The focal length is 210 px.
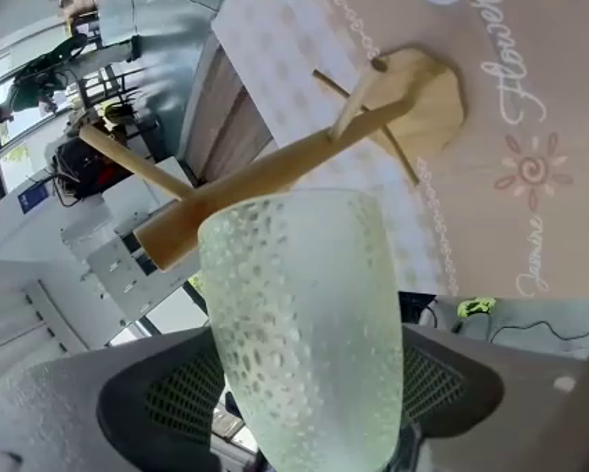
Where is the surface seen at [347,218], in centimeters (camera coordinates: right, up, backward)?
(1.6, 0.6, -6.2)

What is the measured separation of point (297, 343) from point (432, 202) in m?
0.343

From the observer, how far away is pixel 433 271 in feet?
1.228

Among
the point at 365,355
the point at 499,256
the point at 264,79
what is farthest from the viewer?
the point at 264,79

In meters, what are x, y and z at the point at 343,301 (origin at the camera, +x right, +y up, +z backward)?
(0.014, -0.020, -0.060)

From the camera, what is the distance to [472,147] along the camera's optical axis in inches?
8.34

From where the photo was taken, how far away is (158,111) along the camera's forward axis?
2.166 m

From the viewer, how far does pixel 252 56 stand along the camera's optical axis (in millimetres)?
359

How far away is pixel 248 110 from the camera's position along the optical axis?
55.14 inches

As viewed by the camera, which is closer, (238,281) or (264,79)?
(238,281)

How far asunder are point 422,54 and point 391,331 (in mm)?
313

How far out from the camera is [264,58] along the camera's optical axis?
0.345 meters

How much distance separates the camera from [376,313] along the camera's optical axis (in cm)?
6.4

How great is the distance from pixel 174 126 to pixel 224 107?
1.078 meters

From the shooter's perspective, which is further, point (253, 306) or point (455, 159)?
point (455, 159)

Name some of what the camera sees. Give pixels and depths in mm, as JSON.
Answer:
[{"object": "wooden mug tree", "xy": [291, 158], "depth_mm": 113}]

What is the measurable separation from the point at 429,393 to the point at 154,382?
3.67 inches

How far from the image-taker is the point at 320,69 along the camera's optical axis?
0.966 ft
